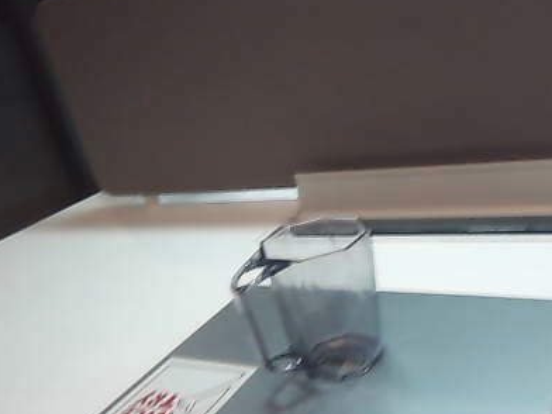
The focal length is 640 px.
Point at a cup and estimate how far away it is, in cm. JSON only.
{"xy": [304, 293], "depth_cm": 43.6}
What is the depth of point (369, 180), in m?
0.846
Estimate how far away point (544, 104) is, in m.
0.742
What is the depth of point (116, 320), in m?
0.686
